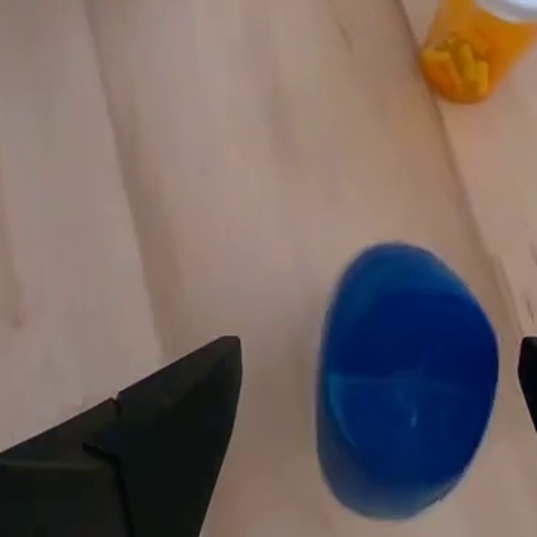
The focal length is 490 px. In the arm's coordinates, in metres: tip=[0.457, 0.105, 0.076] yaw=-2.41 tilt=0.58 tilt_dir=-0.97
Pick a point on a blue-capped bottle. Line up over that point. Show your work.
Blue-capped bottle: at (407, 375)
Where the gripper would land: (388, 353)
Offset right in the image ≈ 0.004 m
Offset up in the image ≈ -0.005 m
Image right, in the arm's axes = (cos(yaw), sin(yaw)) = (cos(-2.41), sin(-2.41)) = (-0.744, -0.668)
Image up, in the arm's axes = (-sin(yaw), cos(yaw)) = (0.668, -0.744)
Move = offset right * image right + offset up * image up = 0.004 * (-0.744, -0.668) + (-0.005) * (0.668, -0.744) = (-0.006, 0.001) m
New position = tip + move = (0.457, 0.105) + (-0.006, 0.001) = (0.451, 0.106) m
Distance to move = sqrt((-0.006)^2 + 0.001^2) = 0.006 m
Lined up to begin with (within 0.02 m)? 0.006 < 0.02, so yes
